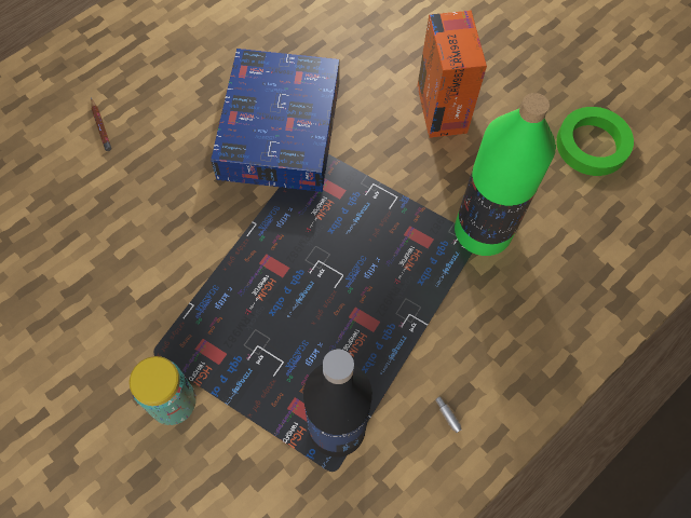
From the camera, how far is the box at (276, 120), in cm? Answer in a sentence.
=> The box at (276, 120) has a depth from the camera of 110.1 cm.
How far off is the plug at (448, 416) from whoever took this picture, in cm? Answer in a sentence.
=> From where the picture was taken, the plug at (448, 416) is about 96.7 cm away.
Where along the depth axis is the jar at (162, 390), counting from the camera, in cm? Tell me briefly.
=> The camera depth at the jar at (162, 390) is 87.0 cm.
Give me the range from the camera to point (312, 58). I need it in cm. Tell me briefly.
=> The camera is separated from point (312, 58) by 115.0 cm.
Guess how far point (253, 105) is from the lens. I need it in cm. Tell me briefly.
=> Point (253, 105) has a depth from the camera of 111.2 cm.
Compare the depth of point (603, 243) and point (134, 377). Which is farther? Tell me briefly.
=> For point (603, 243) versus point (134, 377), the deeper object is point (603, 243).
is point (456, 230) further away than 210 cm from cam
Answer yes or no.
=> No.
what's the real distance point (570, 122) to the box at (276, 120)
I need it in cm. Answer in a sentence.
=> The distance of point (570, 122) from the box at (276, 120) is about 46.3 cm.
